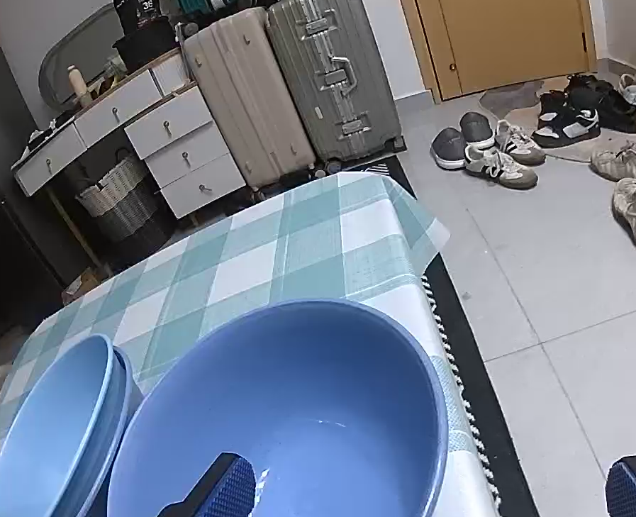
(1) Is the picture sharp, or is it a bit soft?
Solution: It's a bit soft and lacks fine detail, though the main objects are easy to make out.
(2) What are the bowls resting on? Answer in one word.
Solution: Tablecloth
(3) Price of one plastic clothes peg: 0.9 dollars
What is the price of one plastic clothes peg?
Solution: One plastic clothes peg costs 0.9 dollars.
(4) Checking: how far is the point at (559, 269) from my camera right now? Tell me briefly.
Solution: Close to 33.3 in.
(5) how far away is the point at (594, 286) from the camera in this shot
Tell me briefly.
Solution: Approximately 30.2 in.
(6) Say the depth of the point at (110, 102). Tell me briefly.
Solution: It's 58.1 in away.
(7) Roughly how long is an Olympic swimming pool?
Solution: 50 metres
(8) The single blue bowl at (296, 466) and the point at (205, 128): which one is nearer to the camera? Use a full sentence.
Solution: It looks like the single blue bowl at (296, 466) is nearer.
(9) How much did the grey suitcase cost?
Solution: The photo can't tell me what the suitcase cost.
